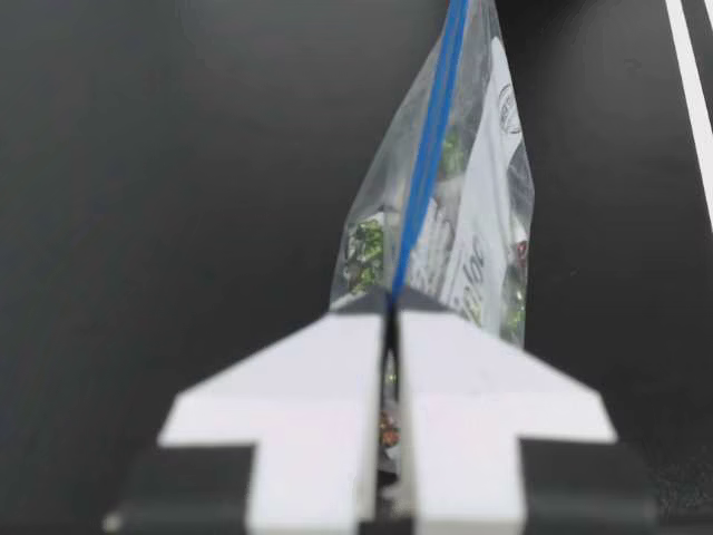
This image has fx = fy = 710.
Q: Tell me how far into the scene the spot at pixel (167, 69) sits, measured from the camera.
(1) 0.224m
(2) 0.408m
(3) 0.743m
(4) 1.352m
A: 2
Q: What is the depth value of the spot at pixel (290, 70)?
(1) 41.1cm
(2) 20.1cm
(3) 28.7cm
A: 1
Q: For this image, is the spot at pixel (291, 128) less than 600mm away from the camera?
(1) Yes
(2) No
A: 1
